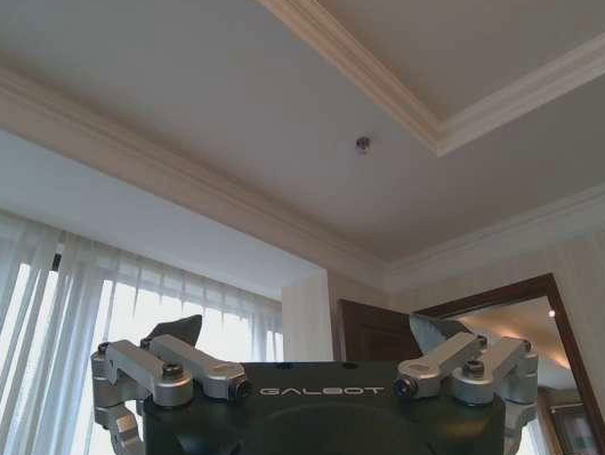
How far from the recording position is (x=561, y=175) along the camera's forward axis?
2.442m

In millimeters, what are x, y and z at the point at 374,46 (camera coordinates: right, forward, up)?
(296, 1842, 744)

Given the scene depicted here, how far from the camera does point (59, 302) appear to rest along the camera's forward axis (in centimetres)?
246.4

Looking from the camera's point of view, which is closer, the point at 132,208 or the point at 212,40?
the point at 212,40

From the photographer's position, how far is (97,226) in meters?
2.390

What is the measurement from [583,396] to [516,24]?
1.864 metres

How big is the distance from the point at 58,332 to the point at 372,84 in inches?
81.65

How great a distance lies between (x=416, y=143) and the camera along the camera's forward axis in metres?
2.187

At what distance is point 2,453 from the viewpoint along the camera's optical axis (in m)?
2.020

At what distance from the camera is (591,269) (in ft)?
8.149

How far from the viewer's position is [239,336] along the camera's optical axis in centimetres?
333.9

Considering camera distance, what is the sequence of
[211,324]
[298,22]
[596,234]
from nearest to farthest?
[298,22] < [596,234] < [211,324]

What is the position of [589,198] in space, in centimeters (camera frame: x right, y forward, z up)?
(161.3, 257.9, 16.5)

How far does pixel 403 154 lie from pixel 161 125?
1178mm

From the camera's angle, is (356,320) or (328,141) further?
(356,320)

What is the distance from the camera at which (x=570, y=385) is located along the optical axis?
247.5 cm

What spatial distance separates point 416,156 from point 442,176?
25.3 centimetres

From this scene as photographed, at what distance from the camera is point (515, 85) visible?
2040 mm

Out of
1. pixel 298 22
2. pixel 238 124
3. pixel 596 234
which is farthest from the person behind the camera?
pixel 596 234

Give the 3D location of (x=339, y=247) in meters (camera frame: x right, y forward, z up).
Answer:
(0.245, 3.032, -0.132)

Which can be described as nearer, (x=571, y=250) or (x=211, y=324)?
(x=571, y=250)

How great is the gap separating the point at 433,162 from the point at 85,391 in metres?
2.187

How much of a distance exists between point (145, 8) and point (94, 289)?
1.752m
